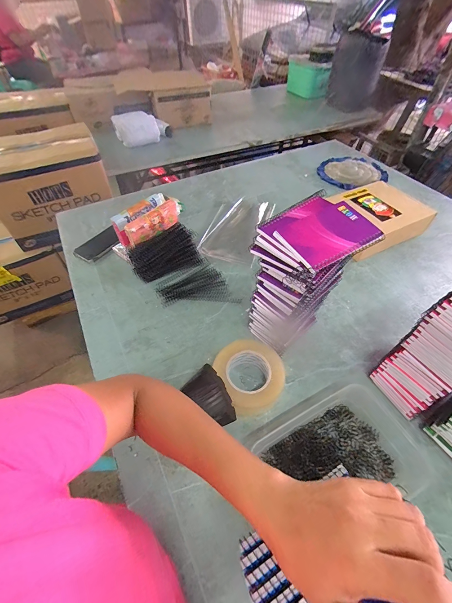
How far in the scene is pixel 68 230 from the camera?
32.33 inches

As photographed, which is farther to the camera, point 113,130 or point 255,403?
point 113,130

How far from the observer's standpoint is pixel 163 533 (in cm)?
39.2

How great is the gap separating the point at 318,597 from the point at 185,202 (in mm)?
953

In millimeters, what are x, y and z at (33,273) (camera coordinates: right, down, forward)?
(-1074, -154, 1476)

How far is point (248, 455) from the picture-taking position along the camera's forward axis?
9.86 inches

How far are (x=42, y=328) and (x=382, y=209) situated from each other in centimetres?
208.0

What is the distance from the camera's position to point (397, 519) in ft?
0.574

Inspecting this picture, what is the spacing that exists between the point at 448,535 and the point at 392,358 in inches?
9.96

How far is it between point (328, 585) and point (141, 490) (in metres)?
0.350

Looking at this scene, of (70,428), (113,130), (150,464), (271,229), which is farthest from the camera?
(113,130)

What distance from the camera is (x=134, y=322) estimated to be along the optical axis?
619 millimetres

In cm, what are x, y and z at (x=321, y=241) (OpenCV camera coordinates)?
(12.9, -8.2, 35.8)

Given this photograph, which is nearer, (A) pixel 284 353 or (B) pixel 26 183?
(A) pixel 284 353

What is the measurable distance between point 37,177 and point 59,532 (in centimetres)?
147.1

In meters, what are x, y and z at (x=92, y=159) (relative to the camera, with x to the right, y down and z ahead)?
(-0.628, -0.671, 1.251)

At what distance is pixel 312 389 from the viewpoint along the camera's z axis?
51.4 centimetres

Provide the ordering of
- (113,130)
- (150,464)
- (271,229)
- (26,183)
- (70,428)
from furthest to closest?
(113,130) → (26,183) → (150,464) → (271,229) → (70,428)

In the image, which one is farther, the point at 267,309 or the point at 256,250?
the point at 267,309

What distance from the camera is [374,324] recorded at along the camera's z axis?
61.0 centimetres

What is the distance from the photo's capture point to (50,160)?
1240 mm

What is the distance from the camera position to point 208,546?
379mm

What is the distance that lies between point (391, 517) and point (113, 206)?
1.036m
